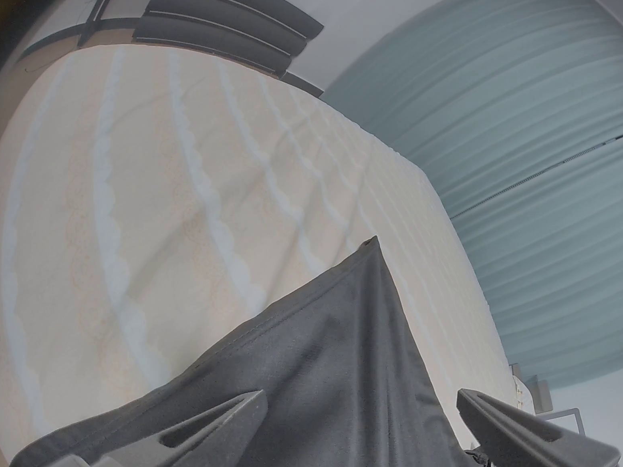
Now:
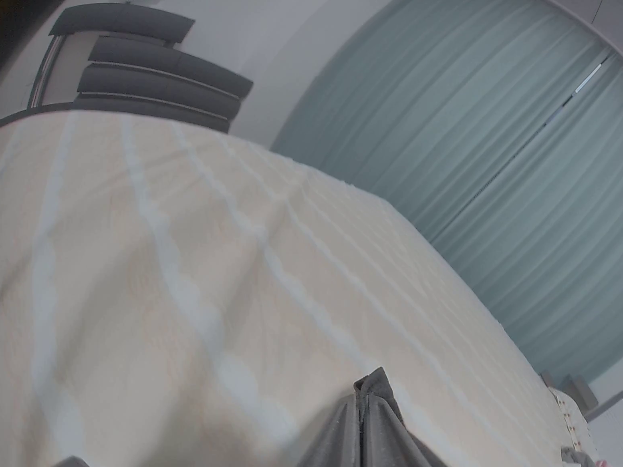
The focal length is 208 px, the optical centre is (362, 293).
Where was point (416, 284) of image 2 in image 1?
[425, 243]
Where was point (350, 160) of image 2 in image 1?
[398, 124]
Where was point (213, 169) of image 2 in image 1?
[324, 138]
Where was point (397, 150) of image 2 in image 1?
[444, 128]
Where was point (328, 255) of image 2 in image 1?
[381, 209]
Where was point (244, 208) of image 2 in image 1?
[345, 171]
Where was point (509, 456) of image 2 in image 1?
[454, 361]
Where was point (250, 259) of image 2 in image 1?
[352, 202]
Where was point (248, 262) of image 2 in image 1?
[352, 203]
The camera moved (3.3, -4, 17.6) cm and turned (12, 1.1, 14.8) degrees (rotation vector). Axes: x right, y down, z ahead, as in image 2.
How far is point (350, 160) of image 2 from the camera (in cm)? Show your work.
Match in image 1: (398, 124)
Lens distortion: too large to triangulate
Estimated depth ≈ 137.3 cm
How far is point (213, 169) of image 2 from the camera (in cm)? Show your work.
Match in image 1: (324, 138)
Lens distortion: too large to triangulate
Estimated depth ≈ 17.6 cm
